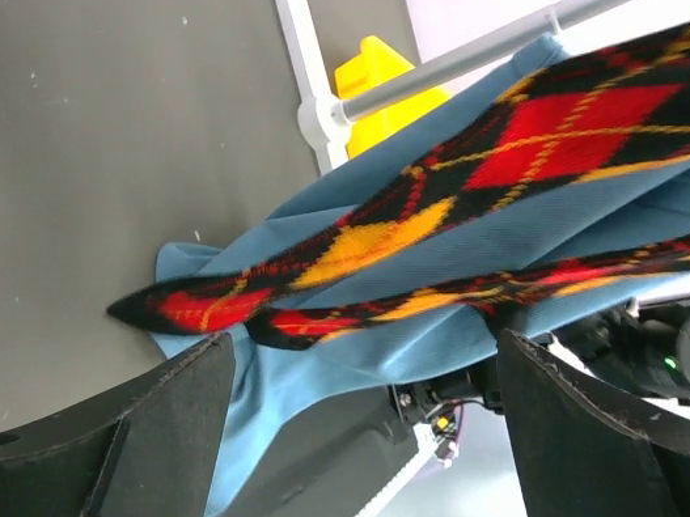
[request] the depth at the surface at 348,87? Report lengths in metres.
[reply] The surface at 348,87 sits about 0.598 m away.
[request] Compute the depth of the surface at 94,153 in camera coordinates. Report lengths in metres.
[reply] That's 0.343 m.
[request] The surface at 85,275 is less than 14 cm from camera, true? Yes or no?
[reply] no
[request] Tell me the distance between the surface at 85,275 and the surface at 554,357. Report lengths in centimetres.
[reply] Approximately 29.2 cm.
